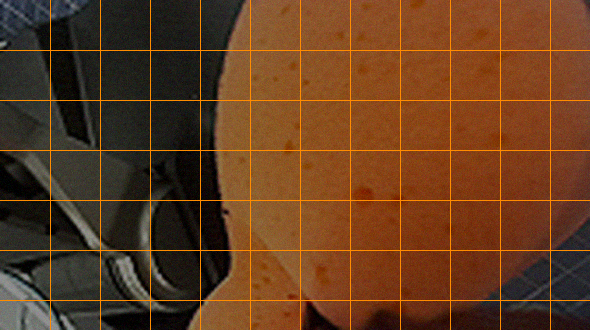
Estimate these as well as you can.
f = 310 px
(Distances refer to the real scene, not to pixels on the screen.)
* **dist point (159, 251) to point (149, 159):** 0.163 m.
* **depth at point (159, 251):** 0.256 m.
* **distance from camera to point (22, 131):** 0.215 m.
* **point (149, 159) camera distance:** 0.383 m.
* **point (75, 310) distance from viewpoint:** 0.288 m.
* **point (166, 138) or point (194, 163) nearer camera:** Point (194, 163).
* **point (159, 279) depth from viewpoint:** 0.252 m.
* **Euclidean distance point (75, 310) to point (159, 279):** 0.110 m.
